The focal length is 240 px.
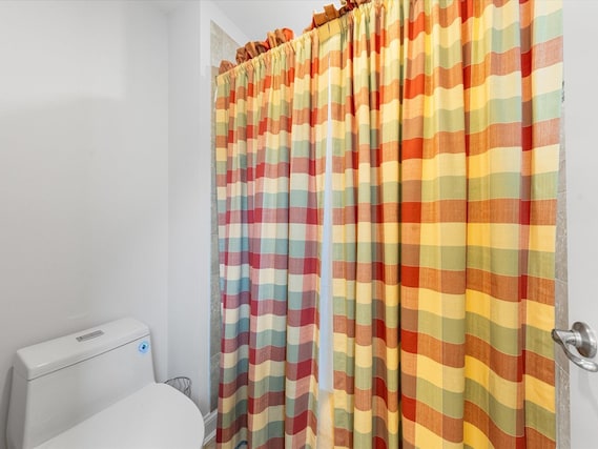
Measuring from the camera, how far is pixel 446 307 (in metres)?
0.63

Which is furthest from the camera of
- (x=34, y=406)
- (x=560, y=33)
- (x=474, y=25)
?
(x=34, y=406)

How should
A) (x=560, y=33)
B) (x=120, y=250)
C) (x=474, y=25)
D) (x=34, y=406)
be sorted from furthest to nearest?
1. (x=120, y=250)
2. (x=34, y=406)
3. (x=474, y=25)
4. (x=560, y=33)

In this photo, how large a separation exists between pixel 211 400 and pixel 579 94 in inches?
70.6

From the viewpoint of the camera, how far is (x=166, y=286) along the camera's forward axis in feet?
4.53

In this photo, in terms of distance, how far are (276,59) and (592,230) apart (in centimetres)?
119

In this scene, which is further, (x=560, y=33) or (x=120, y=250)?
(x=120, y=250)

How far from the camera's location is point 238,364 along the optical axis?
120 cm

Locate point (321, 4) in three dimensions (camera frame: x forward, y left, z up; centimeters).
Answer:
(123, -12, 113)

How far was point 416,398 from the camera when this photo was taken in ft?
2.24

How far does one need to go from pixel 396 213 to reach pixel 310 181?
38 centimetres

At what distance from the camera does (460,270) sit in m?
0.63

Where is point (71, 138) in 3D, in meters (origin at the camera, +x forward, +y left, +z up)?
(1.05, 0.94, 0.36)

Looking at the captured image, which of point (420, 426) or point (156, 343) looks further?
point (156, 343)

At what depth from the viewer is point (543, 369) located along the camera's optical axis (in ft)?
1.78

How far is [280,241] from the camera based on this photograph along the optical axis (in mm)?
1040

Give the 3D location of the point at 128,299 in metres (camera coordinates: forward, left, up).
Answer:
(1.22, 0.83, -0.36)

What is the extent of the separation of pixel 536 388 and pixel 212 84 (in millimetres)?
1745

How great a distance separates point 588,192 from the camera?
406 millimetres

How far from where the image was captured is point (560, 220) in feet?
1.81

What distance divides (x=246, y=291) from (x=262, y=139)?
74cm

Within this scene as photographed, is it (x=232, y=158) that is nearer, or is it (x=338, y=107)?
(x=338, y=107)

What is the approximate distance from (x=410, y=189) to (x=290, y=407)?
3.15 feet
